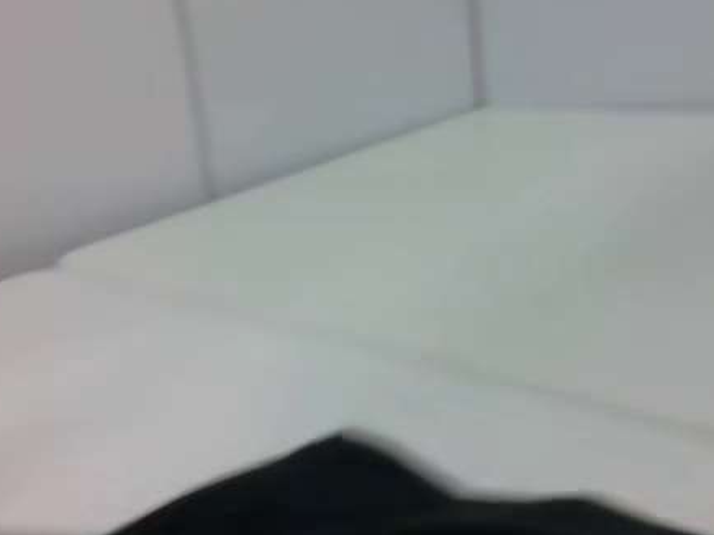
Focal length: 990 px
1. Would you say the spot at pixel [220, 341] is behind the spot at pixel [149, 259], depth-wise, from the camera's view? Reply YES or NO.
NO
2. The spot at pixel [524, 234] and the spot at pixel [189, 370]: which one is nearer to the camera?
the spot at pixel [189, 370]
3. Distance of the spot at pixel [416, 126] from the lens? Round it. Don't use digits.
one hundred ten centimetres
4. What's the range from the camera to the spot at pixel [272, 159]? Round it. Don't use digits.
ninety-eight centimetres
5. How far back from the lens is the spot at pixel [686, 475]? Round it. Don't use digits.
thirty-eight centimetres
